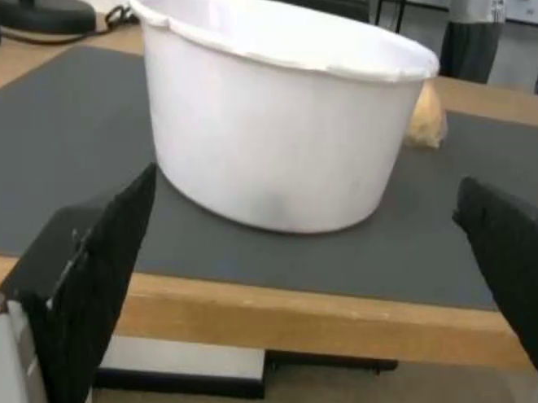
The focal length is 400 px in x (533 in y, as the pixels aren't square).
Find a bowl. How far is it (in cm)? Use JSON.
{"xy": [276, 140], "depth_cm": 22.6}
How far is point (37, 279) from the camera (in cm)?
7.9
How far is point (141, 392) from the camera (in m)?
1.085
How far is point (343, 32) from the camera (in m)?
0.386
